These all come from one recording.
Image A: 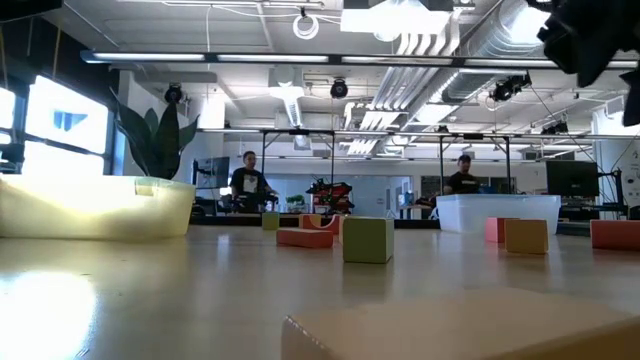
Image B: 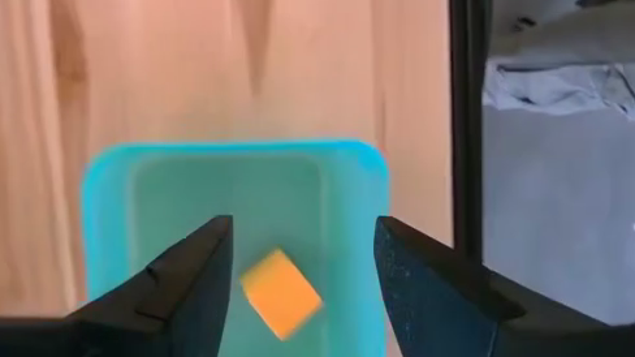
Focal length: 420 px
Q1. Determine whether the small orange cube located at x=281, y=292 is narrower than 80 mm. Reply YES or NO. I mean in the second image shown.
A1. YES

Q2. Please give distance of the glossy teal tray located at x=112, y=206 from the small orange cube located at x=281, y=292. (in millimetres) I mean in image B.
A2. 102

